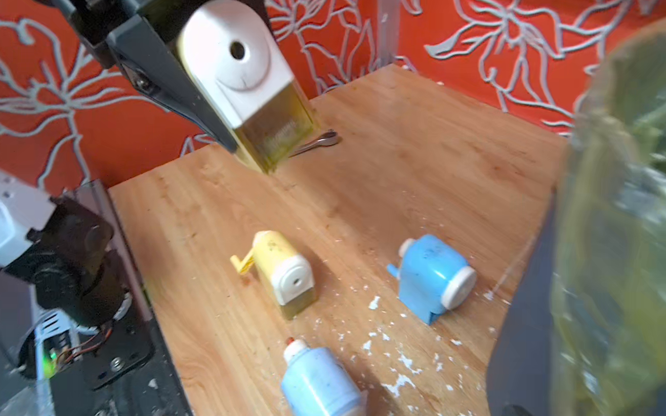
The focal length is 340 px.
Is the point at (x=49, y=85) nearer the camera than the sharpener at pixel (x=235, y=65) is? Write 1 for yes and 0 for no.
0
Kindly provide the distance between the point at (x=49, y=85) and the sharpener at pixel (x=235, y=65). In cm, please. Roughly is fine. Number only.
55
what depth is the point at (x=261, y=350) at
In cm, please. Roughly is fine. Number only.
39
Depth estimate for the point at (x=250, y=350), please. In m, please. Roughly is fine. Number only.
0.39
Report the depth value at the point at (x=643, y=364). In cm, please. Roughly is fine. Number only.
14
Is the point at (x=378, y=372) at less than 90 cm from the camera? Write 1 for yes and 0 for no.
1
